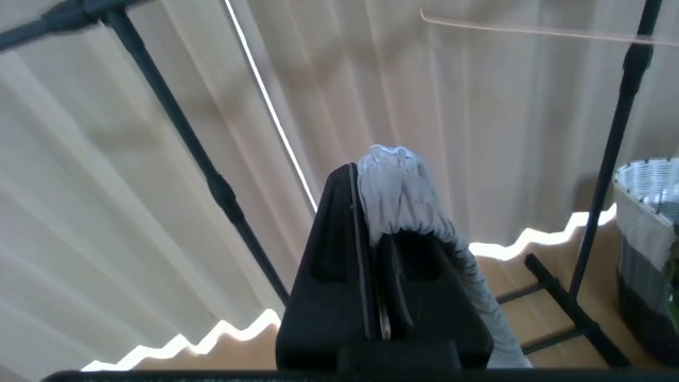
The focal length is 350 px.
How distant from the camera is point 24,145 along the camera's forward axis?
2.556ft

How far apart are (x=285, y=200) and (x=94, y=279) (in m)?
0.62

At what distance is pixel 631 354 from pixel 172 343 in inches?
56.03

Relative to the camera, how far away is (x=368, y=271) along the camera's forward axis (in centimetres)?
9.1

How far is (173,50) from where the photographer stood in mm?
714

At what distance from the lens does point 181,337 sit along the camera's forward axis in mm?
1264

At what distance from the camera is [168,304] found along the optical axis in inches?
45.02

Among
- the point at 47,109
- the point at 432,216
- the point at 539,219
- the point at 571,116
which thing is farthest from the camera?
the point at 539,219

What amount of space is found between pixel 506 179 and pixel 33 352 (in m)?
1.67

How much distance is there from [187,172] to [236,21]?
1.234 ft

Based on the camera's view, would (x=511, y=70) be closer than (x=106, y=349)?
Yes

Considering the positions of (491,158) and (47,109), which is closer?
(47,109)

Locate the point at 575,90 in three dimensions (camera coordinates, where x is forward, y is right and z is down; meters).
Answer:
(0.898, 0.617, -0.240)

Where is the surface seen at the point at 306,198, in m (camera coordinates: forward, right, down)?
(0.951, -0.075, 0.035)

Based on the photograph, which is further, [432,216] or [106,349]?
[106,349]

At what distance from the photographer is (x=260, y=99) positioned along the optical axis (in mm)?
763

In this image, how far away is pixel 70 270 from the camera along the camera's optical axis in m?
0.99

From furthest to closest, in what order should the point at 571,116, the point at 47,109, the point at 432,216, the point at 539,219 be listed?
the point at 539,219, the point at 571,116, the point at 47,109, the point at 432,216

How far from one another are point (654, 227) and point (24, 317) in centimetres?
171.3

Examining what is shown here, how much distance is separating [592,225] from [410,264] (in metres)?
0.94

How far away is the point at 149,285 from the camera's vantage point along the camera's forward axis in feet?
3.55

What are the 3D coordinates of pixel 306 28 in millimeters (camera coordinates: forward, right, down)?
(728, -57, -322)

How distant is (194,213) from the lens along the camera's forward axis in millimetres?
958
